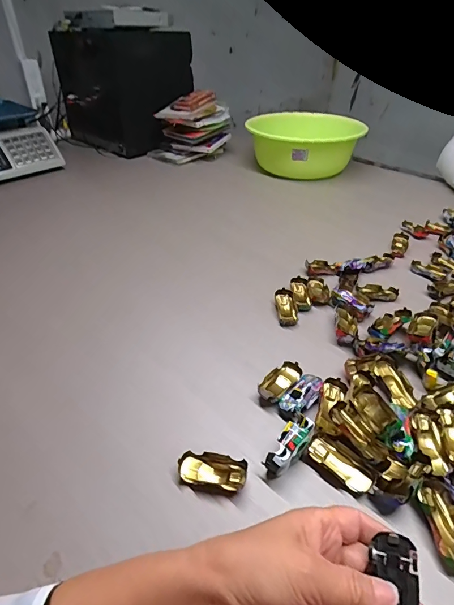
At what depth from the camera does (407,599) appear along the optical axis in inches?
9.22

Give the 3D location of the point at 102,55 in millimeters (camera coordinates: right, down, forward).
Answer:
(-342, -676, 1035)

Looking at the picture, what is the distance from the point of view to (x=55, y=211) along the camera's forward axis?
38.82 inches

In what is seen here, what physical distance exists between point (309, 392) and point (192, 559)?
0.739 ft

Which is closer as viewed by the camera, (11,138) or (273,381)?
(273,381)

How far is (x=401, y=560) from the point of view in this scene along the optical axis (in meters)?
0.248

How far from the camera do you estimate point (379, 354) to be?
17.99 inches

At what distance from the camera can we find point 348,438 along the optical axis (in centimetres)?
36.6

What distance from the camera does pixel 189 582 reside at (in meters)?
0.220

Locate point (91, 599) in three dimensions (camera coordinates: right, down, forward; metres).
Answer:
(-0.081, 0.177, 0.225)

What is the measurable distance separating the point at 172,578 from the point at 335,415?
223 millimetres

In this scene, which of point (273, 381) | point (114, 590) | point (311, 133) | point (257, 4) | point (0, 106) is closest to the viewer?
point (114, 590)

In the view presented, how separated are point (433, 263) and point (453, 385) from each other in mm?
294

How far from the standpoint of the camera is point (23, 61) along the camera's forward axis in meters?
1.082

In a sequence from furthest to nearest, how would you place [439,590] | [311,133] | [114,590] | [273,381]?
1. [311,133]
2. [273,381]
3. [439,590]
4. [114,590]

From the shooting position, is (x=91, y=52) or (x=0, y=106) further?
(x=0, y=106)

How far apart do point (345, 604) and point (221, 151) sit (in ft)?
3.828

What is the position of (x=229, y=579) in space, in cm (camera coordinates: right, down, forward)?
(0.1, 15.9, 21.6)

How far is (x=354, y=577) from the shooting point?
227 millimetres

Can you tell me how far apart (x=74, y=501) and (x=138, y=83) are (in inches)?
51.20

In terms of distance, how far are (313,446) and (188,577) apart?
189mm

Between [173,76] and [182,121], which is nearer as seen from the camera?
[182,121]

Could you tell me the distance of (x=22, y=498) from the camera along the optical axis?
1138 millimetres
